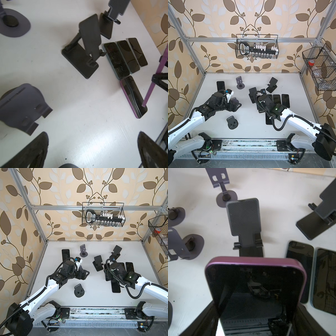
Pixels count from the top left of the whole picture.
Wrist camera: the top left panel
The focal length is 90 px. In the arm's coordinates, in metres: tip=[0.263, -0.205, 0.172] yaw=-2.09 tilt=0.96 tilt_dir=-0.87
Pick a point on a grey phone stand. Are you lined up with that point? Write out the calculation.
Grey phone stand: at (18, 104)
Where the gripper would land if lowered vertically: (63, 132)
Error right in the image ≈ -0.086 m
Error up in the image ≈ 0.041 m
Image right, in the arm's axes = (cos(yaw), sin(yaw)) = (cos(-2.09), sin(-2.09)) = (-0.496, -0.868)
Image up, in the arm's axes = (-sin(yaw), cos(yaw)) = (0.868, -0.496)
Move = error right × image right + error up × image up = -0.086 × (-0.496, -0.868) + 0.041 × (0.868, -0.496) = (0.078, 0.054) m
Target = tip + move = (0.263, -0.205) + (0.078, 0.054) = (0.341, -0.151) m
Distance to move = √(0.078² + 0.054²) = 0.095 m
Lined up (within 0.02 m)? 0.095 ≥ 0.02, so no
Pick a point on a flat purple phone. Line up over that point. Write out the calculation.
Flat purple phone: at (132, 94)
Where the gripper would land if lowered vertically: (63, 132)
Error right in the image ≈ 0.237 m
Error up in the image ≈ 0.115 m
Image right, in the arm's axes = (cos(yaw), sin(yaw)) = (cos(-2.09), sin(-2.09)) = (-0.496, -0.868)
Image up, in the arm's axes = (-sin(yaw), cos(yaw)) = (0.868, -0.496)
Move = error right × image right + error up × image up = 0.237 × (-0.496, -0.868) + 0.115 × (0.868, -0.496) = (-0.018, -0.263) m
Target = tip + move = (0.263, -0.205) + (-0.018, -0.263) = (0.245, -0.468) m
Distance to move = √((-0.018)² + (-0.263)²) = 0.264 m
Lined up to begin with (within 0.02 m)? 0.264 ≥ 0.02, so no
